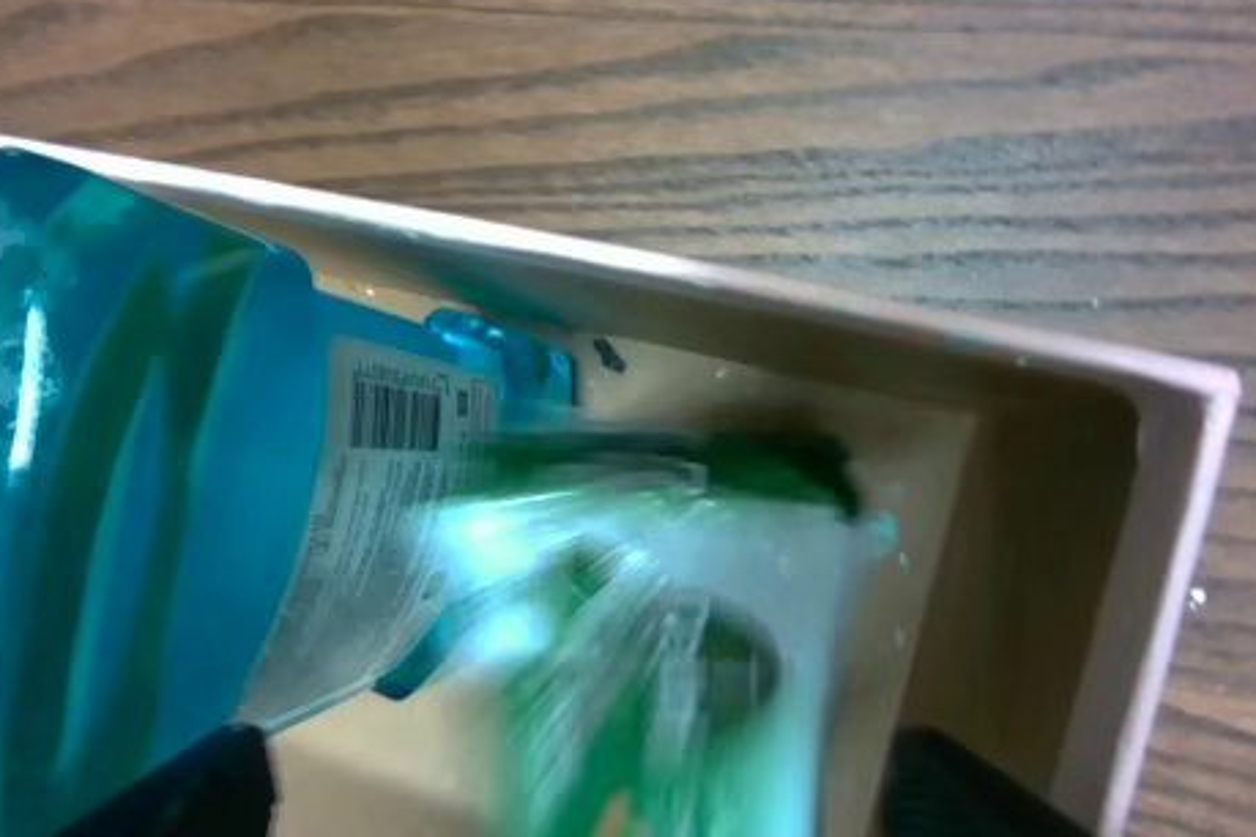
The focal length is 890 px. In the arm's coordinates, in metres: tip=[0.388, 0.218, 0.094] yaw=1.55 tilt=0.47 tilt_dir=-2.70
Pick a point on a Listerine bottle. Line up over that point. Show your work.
Listerine bottle: pixel (154, 430)
Where the gripper would land: (666, 606)
Offset right in the picture: about -0.033 m
Offset up in the picture: about 0.037 m
Picture right, in the arm's axes = (cos(yaw), sin(yaw)) = (cos(1.55), sin(1.55)) = (0.021, 1.000)
Picture up, in the arm's axes = (-sin(yaw), cos(yaw)) = (-1.000, 0.021)
Move = offset right * picture right + offset up * picture up = -0.033 * (0.021, 1.000) + 0.037 * (-1.000, 0.021) = (-0.038, -0.032) m
New position = tip + move = (0.388, 0.218) + (-0.038, -0.032) = (0.350, 0.186) m
Distance to move = sqrt((-0.038)^2 + (-0.032)^2) = 0.050 m
Lined up before the move (within 0.02 m)? 0.050 >= 0.02, so no
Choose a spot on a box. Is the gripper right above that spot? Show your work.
Box: pixel (1038, 439)
Where the gripper would land: (666, 606)
Offset right in the picture: about 0.073 m
Offset up in the picture: about 0.038 m
Picture right, in the arm's axes = (cos(yaw), sin(yaw)) = (cos(1.55), sin(1.55)) = (0.021, 1.000)
Picture up, in the arm's axes = (-sin(yaw), cos(yaw)) = (-1.000, 0.021)
Move = offset right * picture right + offset up * picture up = 0.073 * (0.021, 1.000) + 0.038 * (-1.000, 0.021) = (-0.036, 0.074) m
New position = tip + move = (0.388, 0.218) + (-0.036, 0.074) = (0.352, 0.292) m
Distance to move = sqrt((-0.036)^2 + 0.074^2) = 0.082 m
Lined up (within 0.02 m)? 0.082 >= 0.02, so no
